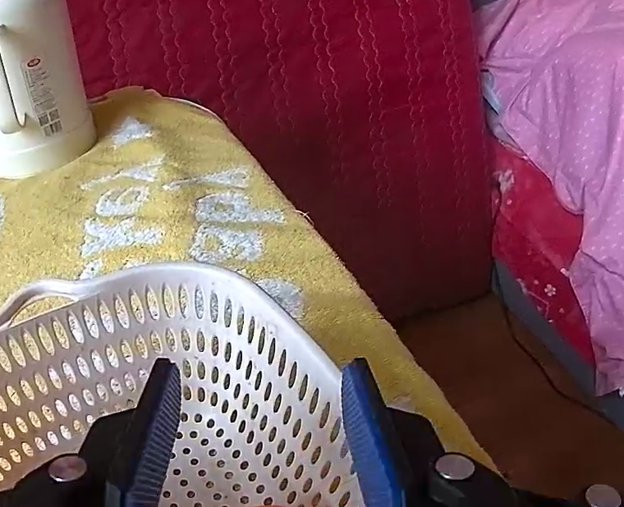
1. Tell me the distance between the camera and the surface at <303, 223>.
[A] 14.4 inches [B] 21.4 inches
A
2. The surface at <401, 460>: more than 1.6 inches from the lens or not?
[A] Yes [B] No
A
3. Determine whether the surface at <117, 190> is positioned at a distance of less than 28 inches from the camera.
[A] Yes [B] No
A
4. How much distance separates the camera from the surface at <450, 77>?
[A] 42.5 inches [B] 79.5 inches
A
